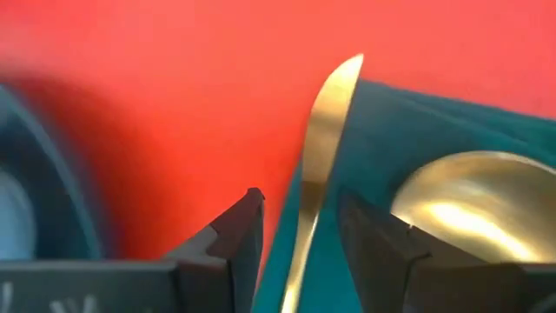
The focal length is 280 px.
Prompt: Which direction in the camera image, left or right, would you advise sending the gripper so it ends up nearer the gold spoon at [460, 204]?
Response: Right.

Prompt: In a left-right flipped copy of this picture, which side would the gold knife at [317, 156] be on relative to the gold spoon at [460, 204], left or right?
Response: Right.

Prompt: Does a band rising from the image's bottom edge touch the gold knife at [317, 156] before it touches the gold spoon at [460, 204]?
Response: No.

